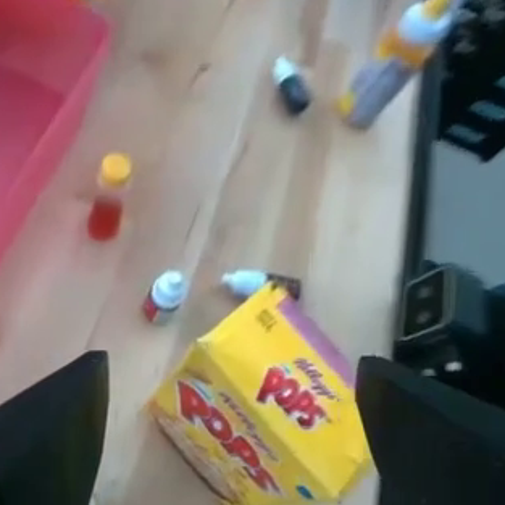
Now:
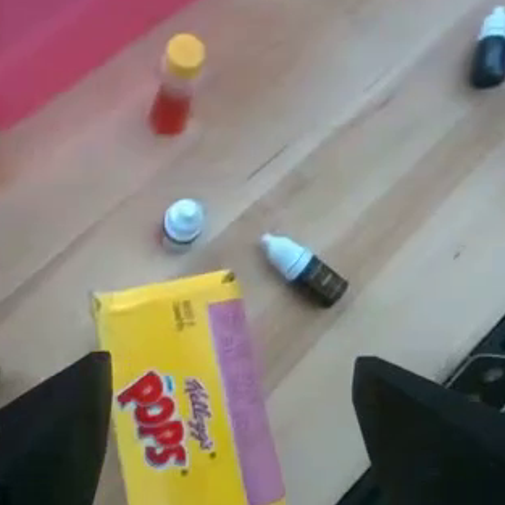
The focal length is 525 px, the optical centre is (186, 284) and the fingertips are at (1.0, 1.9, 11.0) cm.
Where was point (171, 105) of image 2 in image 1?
[110, 213]
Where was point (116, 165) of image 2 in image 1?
[84, 278]
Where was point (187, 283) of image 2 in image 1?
[250, 303]
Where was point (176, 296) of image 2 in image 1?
[252, 311]
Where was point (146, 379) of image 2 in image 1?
[269, 375]
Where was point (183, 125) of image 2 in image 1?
[119, 225]
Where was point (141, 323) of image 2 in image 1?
[243, 339]
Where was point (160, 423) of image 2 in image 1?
[295, 398]
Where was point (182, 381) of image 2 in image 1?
[292, 362]
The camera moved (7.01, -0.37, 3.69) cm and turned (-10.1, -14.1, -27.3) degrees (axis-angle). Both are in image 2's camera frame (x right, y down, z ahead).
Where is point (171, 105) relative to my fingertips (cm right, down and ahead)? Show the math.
In image 1: (110, 213)
Lens distortion: small
With the camera's turn undone = (110, 213) rotated by (10.1, 14.1, 27.3) degrees = (301, 121)
Parallax in x = 301 − 171 = 130 px
Pixels from centre = 301 − 186 = 115 px
Depth = (focal length × move right − pixels from centre × move ahead) ÷ parallax = (525 × 7.01 − 115 × 3.69) ÷ 130 = (3680.25 − 424.35) ÷ 130 = 3255.9 ÷ 130 = 25.0 cm
Right of the camera = (x − centre x) × depth ÷ focal length = (171 − 186) × 25.0 ÷ 525 = -0.7 cm
Down from the camera = (y − centre y) × depth ÷ focal length = (105 − 284) × 25.0 ÷ 525 = -8.5 cm
From the fingertips = (right, down, depth) − fingertips = (-0.7, -8.5, 25.0) − (1.0, 1.9, 11.0) = (-1.7, -10.4, 14.0) cm
Between the fingers? no
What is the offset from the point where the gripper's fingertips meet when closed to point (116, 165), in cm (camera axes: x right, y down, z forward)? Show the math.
In image 1: (84, 278)
Lens distortion: small
With the camera's turn undone = (84, 278) rotated by (10.1, 14.1, 27.3) degrees = (245, 172)
Parallax in x = 245 − 116 = 129 px
Pixels from centre = 245 − 186 = 59 px
Depth = (focal length × move right − pixels from centre × move ahead) ÷ parallax = (525 × 7.01 − 59 × 3.69) ÷ 129 = (3680.25 − 217.71) ÷ 129 = 3462.54 ÷ 129 = 26.8 cm
Right of the camera = (x − centre x) × depth ÷ focal length = (116 − 186) × 26.8 ÷ 525 = -3.6 cm
Down from the camera = (y − centre y) × depth ÷ focal length = (165 − 284) × 26.8 ÷ 525 = -6.1 cm
From the fingertips = (right, down, depth) − fingertips = (-3.6, -6.1, 26.8) − (1.0, 1.9, 11.0) = (-4.6, -8.0, 15.8) cm
Between the fingers? no
